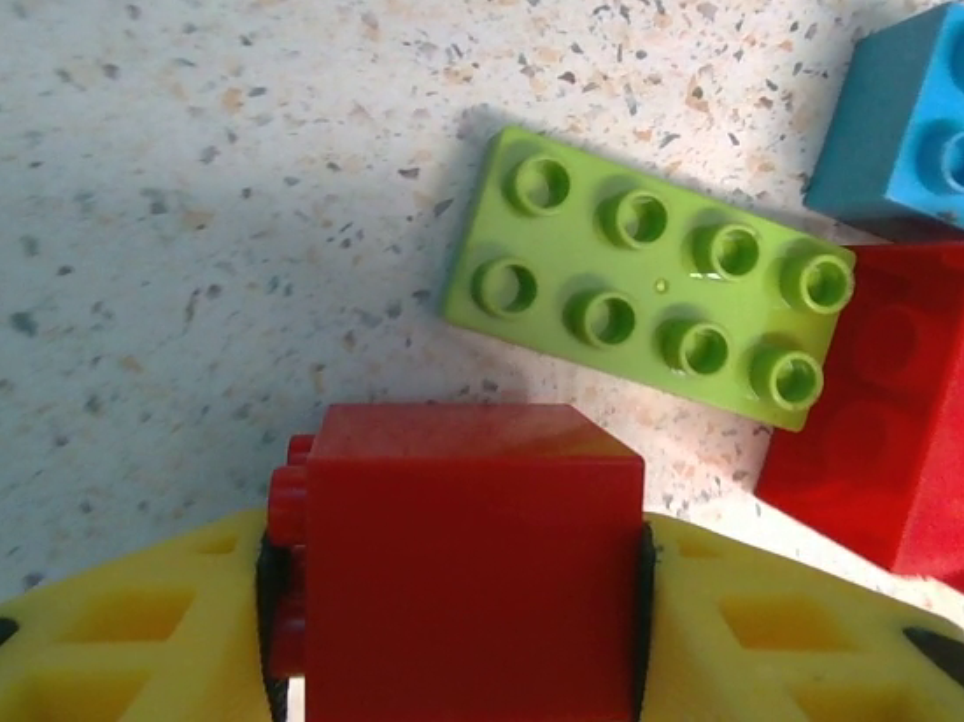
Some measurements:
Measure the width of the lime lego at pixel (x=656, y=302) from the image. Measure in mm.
31
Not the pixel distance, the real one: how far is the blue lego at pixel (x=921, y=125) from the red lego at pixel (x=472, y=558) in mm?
92
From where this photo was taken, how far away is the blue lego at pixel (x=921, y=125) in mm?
102
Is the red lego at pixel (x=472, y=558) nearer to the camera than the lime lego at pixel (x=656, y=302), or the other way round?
red lego
